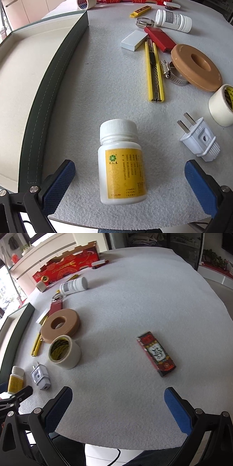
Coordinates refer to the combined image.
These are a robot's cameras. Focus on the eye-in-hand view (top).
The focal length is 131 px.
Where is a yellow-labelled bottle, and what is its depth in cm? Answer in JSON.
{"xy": [122, 163], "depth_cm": 8.2}
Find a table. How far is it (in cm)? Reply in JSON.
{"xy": [100, 80], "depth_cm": 14.7}
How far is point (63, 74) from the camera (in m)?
0.15
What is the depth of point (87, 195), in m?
0.10
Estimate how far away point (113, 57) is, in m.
0.16
